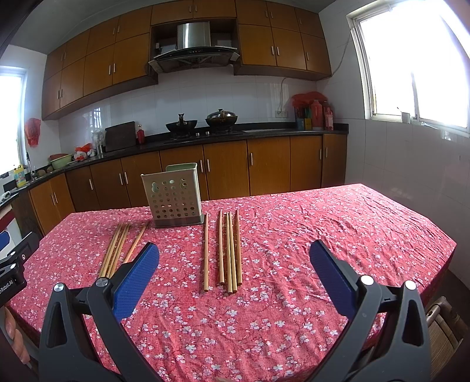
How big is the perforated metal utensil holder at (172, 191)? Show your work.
True size ≈ 15.5 cm
Edge pixels: (168, 165), (176, 226)
Size in pixels = √((176 − 168)² + (226 − 165)²) = 62 px
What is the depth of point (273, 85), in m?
1.925
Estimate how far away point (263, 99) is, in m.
1.962
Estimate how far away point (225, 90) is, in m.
1.863
